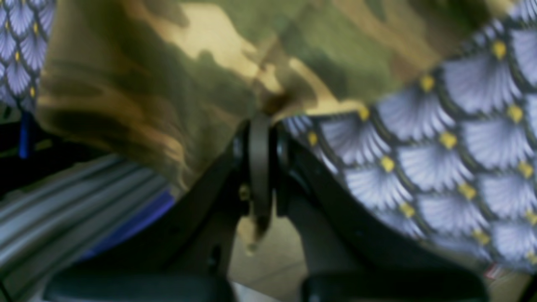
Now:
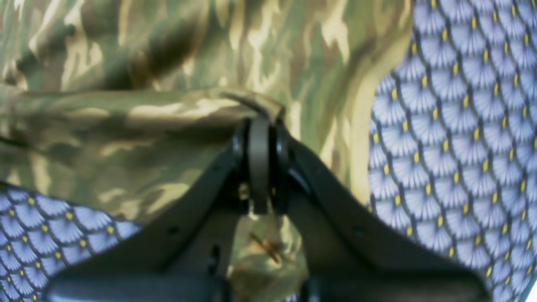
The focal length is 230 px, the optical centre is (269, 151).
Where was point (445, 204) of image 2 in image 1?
out of view
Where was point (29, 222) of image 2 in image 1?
out of view
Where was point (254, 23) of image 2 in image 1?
out of view
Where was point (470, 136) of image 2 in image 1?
out of view
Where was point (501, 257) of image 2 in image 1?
out of view
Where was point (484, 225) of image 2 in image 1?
out of view
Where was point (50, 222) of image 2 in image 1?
out of view
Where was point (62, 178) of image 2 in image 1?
out of view
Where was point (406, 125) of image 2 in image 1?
out of view
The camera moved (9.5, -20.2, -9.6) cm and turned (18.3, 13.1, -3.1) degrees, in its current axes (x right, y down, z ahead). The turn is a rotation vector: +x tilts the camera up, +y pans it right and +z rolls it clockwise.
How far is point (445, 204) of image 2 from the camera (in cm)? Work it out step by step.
In image 1: out of view, so can't triangulate
Depth ≈ 20.0 cm
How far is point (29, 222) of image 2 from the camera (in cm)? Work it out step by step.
In image 1: out of view, so can't triangulate
Depth ≈ 20.7 cm
